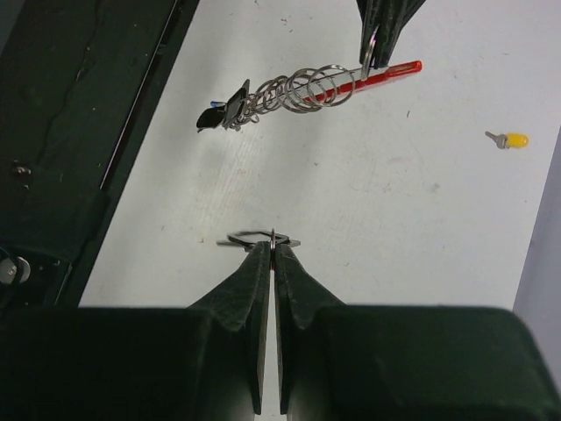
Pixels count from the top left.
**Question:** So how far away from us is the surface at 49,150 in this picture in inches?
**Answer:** 14.7 in

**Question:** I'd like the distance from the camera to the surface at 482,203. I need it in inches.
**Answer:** 23.9 in

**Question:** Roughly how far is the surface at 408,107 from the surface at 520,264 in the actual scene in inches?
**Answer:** 14.9 in

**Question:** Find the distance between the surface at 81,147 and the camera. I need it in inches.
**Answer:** 15.2 in

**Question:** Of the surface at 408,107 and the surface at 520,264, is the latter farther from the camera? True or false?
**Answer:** true

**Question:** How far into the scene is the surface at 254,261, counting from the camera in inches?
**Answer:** 4.7 in

